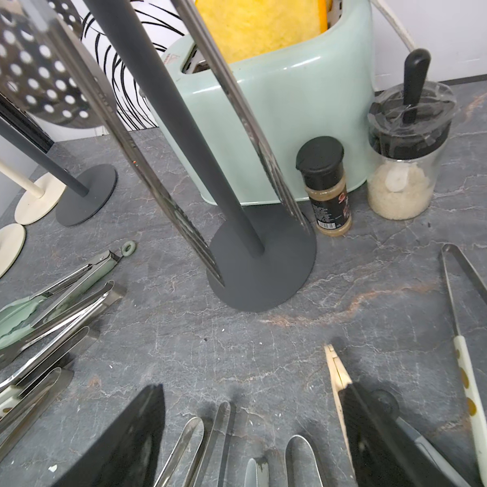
the spice jar located at column 321, row 154 grasp width - 4 cm.
depth at the spice jar located at column 321, row 154 - 23 cm.
